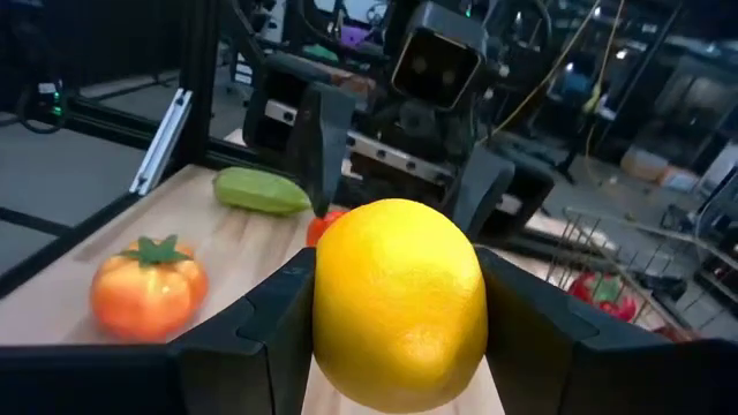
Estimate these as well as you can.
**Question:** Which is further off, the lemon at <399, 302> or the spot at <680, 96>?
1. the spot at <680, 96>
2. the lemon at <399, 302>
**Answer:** 1. the spot at <680, 96>

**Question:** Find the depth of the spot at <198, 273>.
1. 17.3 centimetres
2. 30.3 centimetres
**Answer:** 2. 30.3 centimetres

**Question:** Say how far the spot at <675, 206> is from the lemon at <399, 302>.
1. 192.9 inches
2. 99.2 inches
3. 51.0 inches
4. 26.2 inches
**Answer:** 1. 192.9 inches

